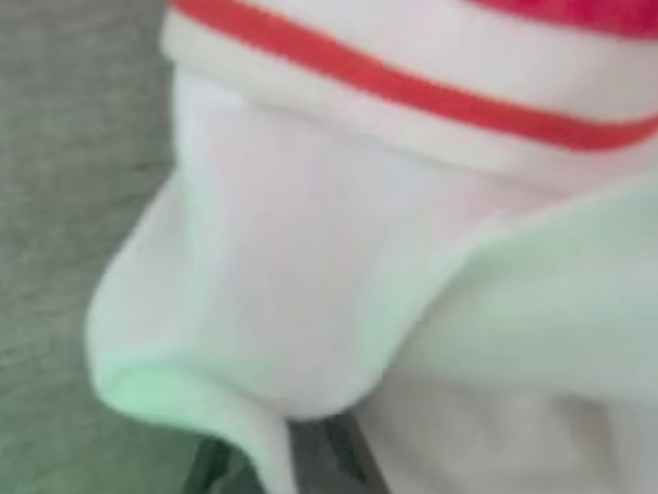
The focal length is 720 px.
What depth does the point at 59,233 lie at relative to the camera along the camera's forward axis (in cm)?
8.8

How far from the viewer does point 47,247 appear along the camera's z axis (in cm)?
8.7

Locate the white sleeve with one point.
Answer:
(304,286)

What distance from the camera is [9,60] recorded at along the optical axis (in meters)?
0.092

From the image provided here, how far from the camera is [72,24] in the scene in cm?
9.3
